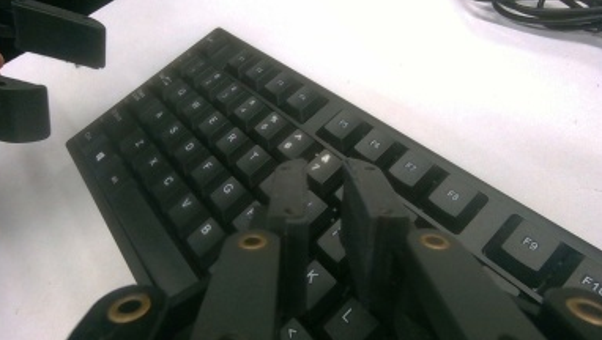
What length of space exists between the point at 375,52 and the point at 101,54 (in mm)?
159

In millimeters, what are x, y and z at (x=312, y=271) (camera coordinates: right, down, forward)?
(4, 37, 125)

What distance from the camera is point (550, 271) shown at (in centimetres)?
10.7

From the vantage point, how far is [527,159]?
154 millimetres

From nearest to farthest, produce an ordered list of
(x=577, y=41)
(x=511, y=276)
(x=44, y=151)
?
1. (x=511, y=276)
2. (x=577, y=41)
3. (x=44, y=151)

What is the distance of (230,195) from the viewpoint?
0.152 meters

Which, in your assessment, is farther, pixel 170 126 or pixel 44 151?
pixel 44 151

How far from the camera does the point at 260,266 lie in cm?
6.4

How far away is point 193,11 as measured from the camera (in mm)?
297

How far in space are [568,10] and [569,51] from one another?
0.021 meters

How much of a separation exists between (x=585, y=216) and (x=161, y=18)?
32.9 centimetres

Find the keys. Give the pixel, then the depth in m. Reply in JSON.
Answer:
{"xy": [221, 150], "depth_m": 0.168}

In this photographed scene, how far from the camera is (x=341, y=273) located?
4.88 inches

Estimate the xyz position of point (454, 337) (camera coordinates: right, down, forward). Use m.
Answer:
(0.022, 0.024, 0.049)

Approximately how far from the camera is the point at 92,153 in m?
0.194

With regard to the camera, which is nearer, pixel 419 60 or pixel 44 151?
pixel 419 60

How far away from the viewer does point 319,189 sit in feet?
0.474

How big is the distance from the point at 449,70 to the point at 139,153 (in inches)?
7.03
